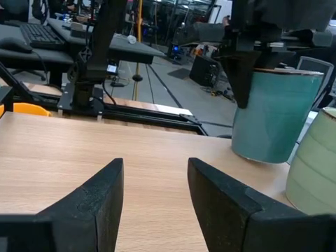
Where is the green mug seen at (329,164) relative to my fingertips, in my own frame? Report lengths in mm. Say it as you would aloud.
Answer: one hundred sixty-nine millimetres to the right, fifty-one millimetres down, eighty-eight millimetres forward
